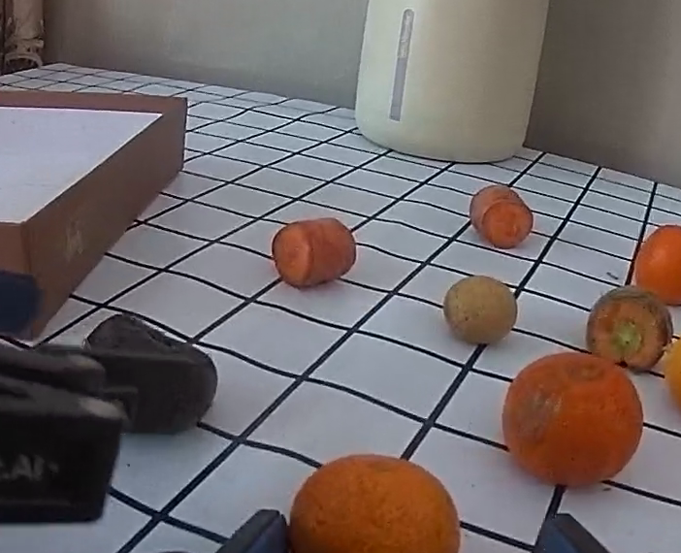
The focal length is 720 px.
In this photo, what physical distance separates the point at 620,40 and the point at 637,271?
1.014 feet

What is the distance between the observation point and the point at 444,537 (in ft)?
0.50

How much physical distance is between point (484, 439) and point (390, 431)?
3.1 centimetres

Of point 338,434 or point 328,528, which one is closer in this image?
point 328,528

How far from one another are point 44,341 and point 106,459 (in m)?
0.17

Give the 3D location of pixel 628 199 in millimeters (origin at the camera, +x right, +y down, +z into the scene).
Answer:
(206, -59, 494)

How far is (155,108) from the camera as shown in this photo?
434mm

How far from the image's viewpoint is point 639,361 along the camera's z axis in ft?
0.89

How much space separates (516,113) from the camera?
0.52m

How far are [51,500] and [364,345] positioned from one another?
0.585ft

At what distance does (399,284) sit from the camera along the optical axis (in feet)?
1.08

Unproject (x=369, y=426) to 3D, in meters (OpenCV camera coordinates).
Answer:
(0.009, 0.048, 0.231)

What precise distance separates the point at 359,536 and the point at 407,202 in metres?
0.30

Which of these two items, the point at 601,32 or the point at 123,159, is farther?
the point at 601,32

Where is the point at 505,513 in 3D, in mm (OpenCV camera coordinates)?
(47, 68, 197)

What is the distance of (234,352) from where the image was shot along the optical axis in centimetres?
26.6

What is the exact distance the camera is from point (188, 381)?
21.0 cm

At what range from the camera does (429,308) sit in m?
0.31

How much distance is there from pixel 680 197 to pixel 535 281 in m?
0.25

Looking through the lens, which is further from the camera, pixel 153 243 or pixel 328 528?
pixel 153 243

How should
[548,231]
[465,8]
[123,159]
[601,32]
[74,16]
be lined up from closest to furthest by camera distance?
[123,159] < [548,231] < [465,8] < [601,32] < [74,16]

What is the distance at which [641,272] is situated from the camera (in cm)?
33.6

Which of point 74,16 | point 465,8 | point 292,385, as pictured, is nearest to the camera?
point 292,385
